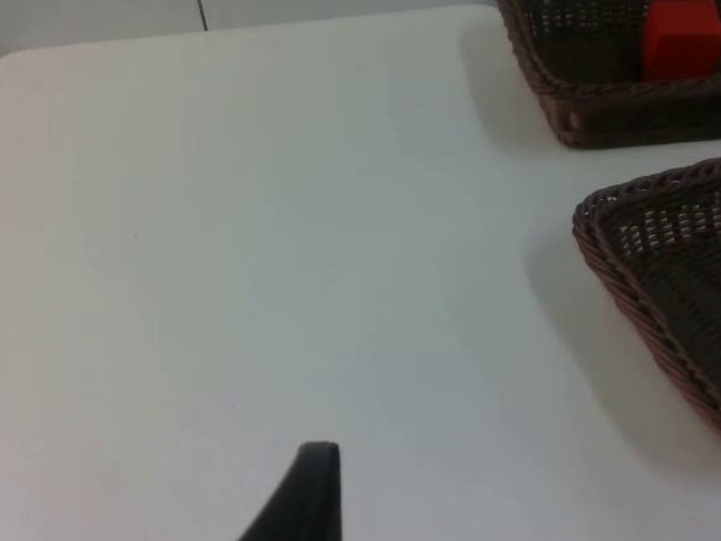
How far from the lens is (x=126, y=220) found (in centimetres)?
57.3

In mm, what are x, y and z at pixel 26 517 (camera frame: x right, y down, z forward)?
(-186, 138, 419)

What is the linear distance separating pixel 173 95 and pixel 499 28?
1.018 feet

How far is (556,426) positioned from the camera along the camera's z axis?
0.438 metres

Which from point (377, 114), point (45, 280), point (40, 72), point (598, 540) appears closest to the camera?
point (598, 540)

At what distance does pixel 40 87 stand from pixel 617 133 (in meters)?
0.507

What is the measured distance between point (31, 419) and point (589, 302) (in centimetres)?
36.3

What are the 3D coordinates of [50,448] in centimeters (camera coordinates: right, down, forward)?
(-18.4, 10.6, 44.7)

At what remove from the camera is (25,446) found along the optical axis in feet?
1.473

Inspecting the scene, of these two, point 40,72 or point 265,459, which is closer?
point 265,459

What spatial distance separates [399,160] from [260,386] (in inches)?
9.06

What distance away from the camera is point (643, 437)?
43.1cm

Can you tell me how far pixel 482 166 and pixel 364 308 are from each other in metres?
0.168

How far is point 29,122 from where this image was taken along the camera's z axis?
0.661m

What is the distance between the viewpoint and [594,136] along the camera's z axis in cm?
57.7

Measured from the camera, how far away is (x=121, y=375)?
0.479 m

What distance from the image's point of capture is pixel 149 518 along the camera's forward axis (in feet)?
1.359

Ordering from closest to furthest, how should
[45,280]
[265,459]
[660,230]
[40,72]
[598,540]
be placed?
[598,540] < [265,459] < [660,230] < [45,280] < [40,72]

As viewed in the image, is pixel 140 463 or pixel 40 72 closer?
pixel 140 463

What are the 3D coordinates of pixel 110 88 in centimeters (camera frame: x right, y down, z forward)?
(-22.7, -16.5, 69.0)

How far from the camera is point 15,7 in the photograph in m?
0.710

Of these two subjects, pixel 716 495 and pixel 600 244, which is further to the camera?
pixel 600 244

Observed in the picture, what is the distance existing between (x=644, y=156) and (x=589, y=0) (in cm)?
16.3
